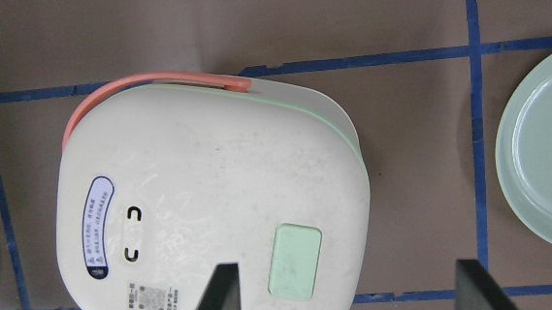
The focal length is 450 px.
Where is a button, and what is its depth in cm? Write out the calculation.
Pixel: (296, 242)
Endpoints: (271, 259), (316, 265)
Apparent span = √((316 - 271)² + (265 - 259)²) = 45 px
True span ≈ 2.5 cm
Distance from the camera = focal length × true span / apparent span = 450 × 2.5 / 45 = 25.0 cm
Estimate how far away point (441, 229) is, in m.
0.432
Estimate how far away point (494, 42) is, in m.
0.399
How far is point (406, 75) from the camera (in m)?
0.409
